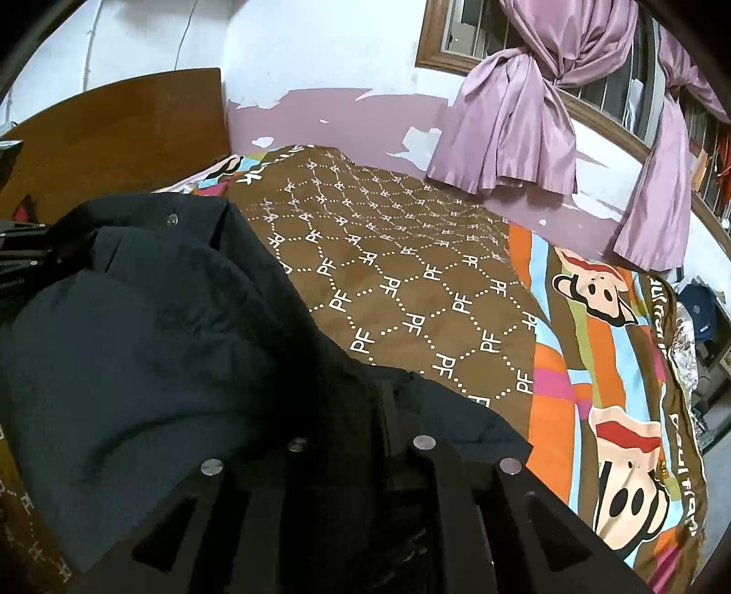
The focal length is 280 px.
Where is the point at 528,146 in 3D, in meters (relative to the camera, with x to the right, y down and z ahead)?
(0.501, -0.511, 0.616)

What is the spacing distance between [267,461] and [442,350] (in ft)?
0.948

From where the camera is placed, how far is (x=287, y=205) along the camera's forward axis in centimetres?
57.9

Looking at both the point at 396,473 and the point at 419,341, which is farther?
the point at 419,341

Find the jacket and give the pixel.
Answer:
(151, 329)

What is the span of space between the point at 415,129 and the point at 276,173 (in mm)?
507

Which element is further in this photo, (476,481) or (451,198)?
(451,198)

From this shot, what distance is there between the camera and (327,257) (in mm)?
438

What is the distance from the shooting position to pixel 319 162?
27.54 inches

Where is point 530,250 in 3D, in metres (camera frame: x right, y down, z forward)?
(0.444, -0.176, 0.625)

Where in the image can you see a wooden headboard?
(114, 137)

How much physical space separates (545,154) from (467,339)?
0.736m

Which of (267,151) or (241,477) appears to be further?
(267,151)

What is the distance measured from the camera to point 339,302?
1.256ft

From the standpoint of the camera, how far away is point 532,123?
22.40 inches

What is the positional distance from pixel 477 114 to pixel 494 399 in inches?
32.83

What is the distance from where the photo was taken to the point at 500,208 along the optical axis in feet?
2.771

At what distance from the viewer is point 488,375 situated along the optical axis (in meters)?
0.295

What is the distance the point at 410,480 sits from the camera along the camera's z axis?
6.6cm
